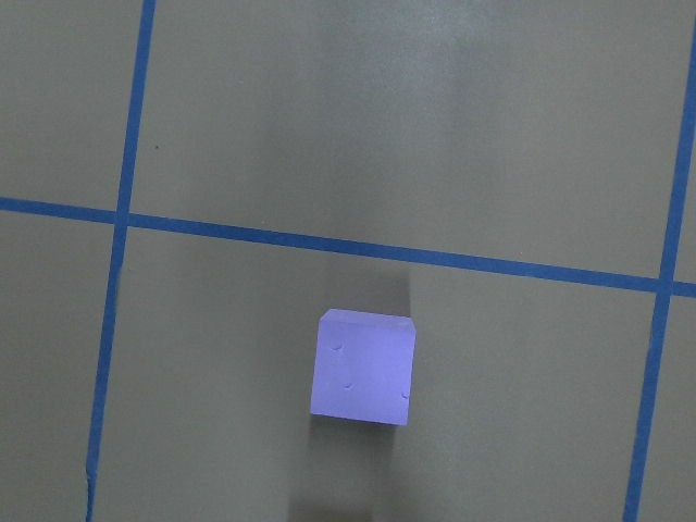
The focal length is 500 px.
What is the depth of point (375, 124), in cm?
36.9
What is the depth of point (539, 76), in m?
0.360
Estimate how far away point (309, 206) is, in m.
0.373
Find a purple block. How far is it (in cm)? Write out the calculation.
Position in the image: (363, 363)
Opposite edges: (316, 361), (410, 371)
Size in the image = √((410 − 316)² + (371 − 361)²) = 95 px
True size ≈ 5.9 cm
Distance from the camera = focal length × true size / size in the image = 500 × 5.9 / 95 = 31.1 cm
